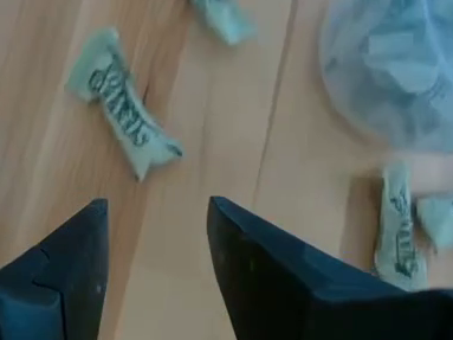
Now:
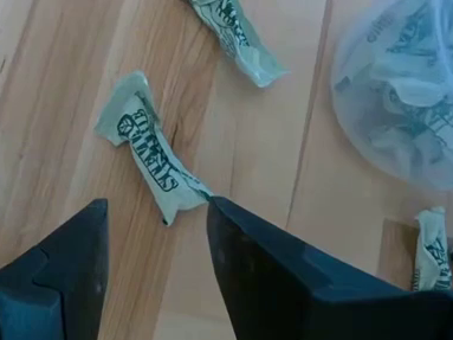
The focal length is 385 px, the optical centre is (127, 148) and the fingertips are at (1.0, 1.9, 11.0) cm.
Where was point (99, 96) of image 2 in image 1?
[71, 53]
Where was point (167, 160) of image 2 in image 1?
[138, 115]
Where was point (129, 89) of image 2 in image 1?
[100, 45]
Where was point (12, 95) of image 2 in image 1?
out of view
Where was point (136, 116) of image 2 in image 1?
[107, 71]
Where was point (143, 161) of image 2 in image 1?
[114, 117]
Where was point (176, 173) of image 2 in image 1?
[148, 128]
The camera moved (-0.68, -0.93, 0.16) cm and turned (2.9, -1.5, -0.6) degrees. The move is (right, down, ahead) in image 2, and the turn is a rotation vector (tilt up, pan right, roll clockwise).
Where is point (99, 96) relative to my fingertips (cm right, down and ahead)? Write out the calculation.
Same point in image 1: (71, 53)
Lens distortion: small
Corrected for the turn = (71, 53) rotated by (-2.9, 1.5, 0.6) degrees = (83, 73)
Shift in y = 73 - 96 = -23 px
Pixels from centre = 73 - 148 = -75 px
Depth = (focal length × move down - pixels from centre × move ahead) / shift = (385 × (-0.93) - (-75) × 0.16) / (-23) = (-358.05 - (-12)) / (-23) = -346.05 / (-23) = 15.0 cm
Right of the camera = (x - centre x) × depth / focal length = (99 - 127) × 15.0 / 385 = -1.1 cm
Down from the camera = (y - centre y) × depth / focal length = (96 - 148) × 15.0 / 385 = -2.0 cm
Offset = (right, down, depth) - fingertips = (-1.1, -2.0, 15.0) - (1.0, 1.9, 11.0) = (-2.1, -3.9, 4.0) cm
Between the fingers? no
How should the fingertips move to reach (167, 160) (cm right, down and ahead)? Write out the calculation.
Same point in image 1: (138, 115)
Lens distortion: small
Corrected for the turn = (138, 115) rotated by (-2.9, 1.5, 0.6) degrees = (148, 135)
Shift in y = 135 - 160 = -25 px
Pixels from centre = 135 - 148 = -13 px
Depth = (focal length × move down - pixels from centre × move ahead) / shift = (385 × (-0.93) - (-13) × 0.16) / (-25) = (-358.05 - (-2.08)) / (-25) = -355.97 / (-25) = 14.2 cm
Right of the camera = (x - centre x) × depth / focal length = (167 - 127) × 14.2 / 385 = 1.5 cm
Down from the camera = (y - centre y) × depth / focal length = (160 - 148) × 14.2 / 385 = 0.4 cm
Offset = (right, down, depth) - fingertips = (1.5, 0.4, 14.2) - (1.0, 1.9, 11.0) = (0.5, -1.5, 3.2) cm
Between the fingers? no
